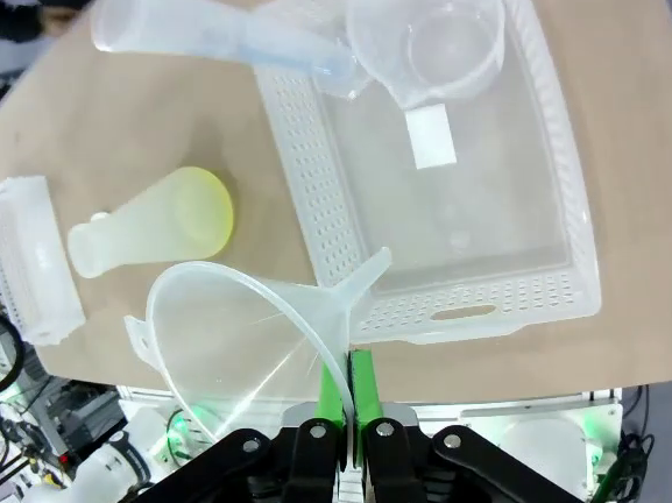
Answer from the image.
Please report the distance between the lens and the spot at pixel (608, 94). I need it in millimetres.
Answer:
Looks like 280 mm.
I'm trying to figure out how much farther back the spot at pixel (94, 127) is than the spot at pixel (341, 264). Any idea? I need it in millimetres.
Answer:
The spot at pixel (94, 127) is 146 mm farther back.
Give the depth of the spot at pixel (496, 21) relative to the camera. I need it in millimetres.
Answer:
Maybe 299 mm.
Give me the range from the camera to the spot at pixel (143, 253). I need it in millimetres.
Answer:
361 mm from the camera.
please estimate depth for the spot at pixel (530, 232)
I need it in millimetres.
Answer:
338 mm, roughly.
